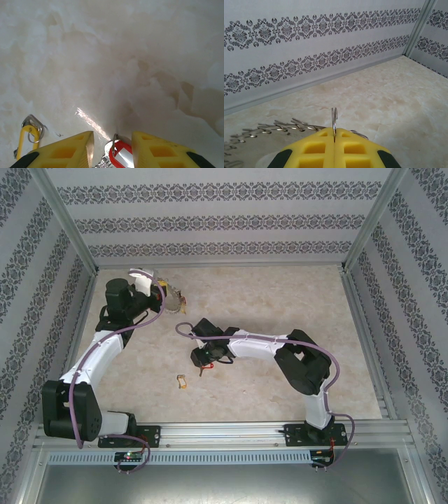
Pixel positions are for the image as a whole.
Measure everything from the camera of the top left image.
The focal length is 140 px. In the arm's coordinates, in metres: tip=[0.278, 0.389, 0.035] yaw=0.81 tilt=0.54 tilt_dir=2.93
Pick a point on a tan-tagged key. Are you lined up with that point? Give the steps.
Tan-tagged key: pixel (31, 134)
Going straight down, the gripper lands at: (121, 127)
Gap right in the picture ~ -0.092 m
Gap up in the picture ~ -0.014 m
Picture right, in the arm's axes = (cos(yaw), sin(yaw)) = (cos(0.81), sin(0.81)) = (0.689, 0.724)
Picture up, in the arm's axes = (-sin(yaw), cos(yaw)) = (-0.724, 0.689)
Move = gap right * picture right + gap up * picture up = -0.092 * (0.689, 0.724) + (-0.014) * (-0.724, 0.689) = (-0.053, -0.076) m
Goal = tip + move = (0.278, 0.389) + (-0.053, -0.076) = (0.225, 0.313) m
Length of the move = sqrt((-0.053)**2 + (-0.076)**2) = 0.093 m
Lined up (within 0.02 m)? 0.093 >= 0.02, so no
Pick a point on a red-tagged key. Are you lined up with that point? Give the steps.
Red-tagged key: pixel (120, 154)
Going straight down, the gripper lands at: (121, 127)
Gap right in the picture ~ -0.001 m
Gap up in the picture ~ -0.023 m
Picture right, in the arm's axes = (cos(yaw), sin(yaw)) = (cos(0.81), sin(0.81)) = (0.689, 0.724)
Picture up, in the arm's axes = (-sin(yaw), cos(yaw)) = (-0.724, 0.689)
Move = gap right * picture right + gap up * picture up = -0.001 * (0.689, 0.724) + (-0.023) * (-0.724, 0.689) = (0.016, -0.017) m
Goal = tip + move = (0.278, 0.389) + (0.016, -0.017) = (0.294, 0.372) m
Length of the move = sqrt(0.016**2 + (-0.017)**2) = 0.023 m
Lined up (within 0.02 m)? 0.023 >= 0.02, so no
